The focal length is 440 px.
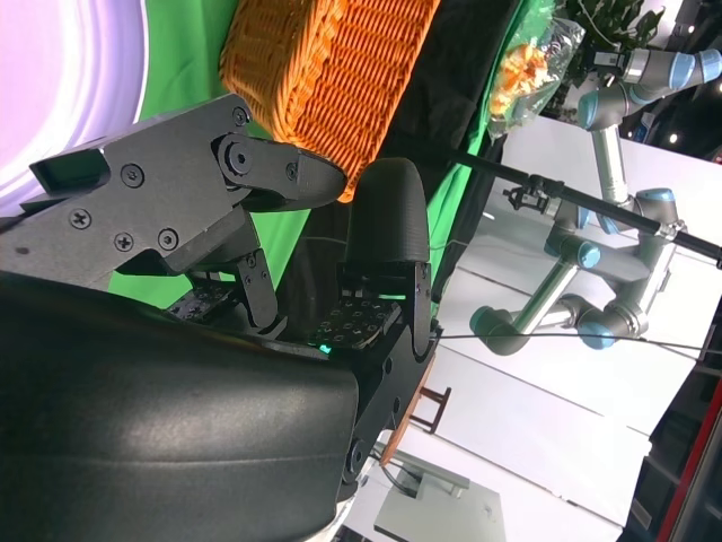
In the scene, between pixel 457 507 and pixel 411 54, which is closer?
pixel 411 54

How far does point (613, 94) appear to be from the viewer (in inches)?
45.71

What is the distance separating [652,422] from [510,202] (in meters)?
0.985

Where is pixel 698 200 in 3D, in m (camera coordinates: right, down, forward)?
(1.206, -0.253, 1.576)

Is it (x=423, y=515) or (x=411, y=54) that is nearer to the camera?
(x=411, y=54)

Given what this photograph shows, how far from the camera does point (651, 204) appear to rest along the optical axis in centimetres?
138.7

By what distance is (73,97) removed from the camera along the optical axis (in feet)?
0.745

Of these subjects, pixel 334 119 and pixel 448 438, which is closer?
pixel 334 119

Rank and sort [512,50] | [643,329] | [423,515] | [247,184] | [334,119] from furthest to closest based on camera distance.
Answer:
[643,329] → [423,515] → [512,50] → [334,119] → [247,184]

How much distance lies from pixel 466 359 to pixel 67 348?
5.580ft

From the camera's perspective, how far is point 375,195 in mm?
169

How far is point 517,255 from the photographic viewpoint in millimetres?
1558

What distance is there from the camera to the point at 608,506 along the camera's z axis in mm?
1547

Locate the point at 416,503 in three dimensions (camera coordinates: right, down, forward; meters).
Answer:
(0.126, 0.593, 1.107)

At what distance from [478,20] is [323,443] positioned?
0.926 m

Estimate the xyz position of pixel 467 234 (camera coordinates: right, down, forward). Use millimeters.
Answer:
(267, -95, 1168)

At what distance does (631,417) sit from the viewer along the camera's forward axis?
158.5 cm

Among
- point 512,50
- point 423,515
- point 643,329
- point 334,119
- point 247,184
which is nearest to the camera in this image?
point 247,184

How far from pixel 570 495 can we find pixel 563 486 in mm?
37

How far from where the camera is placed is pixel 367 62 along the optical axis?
16.60 inches

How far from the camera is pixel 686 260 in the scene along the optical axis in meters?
1.590

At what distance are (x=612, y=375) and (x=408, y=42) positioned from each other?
1.578 meters

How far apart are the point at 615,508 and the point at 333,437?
188.4cm
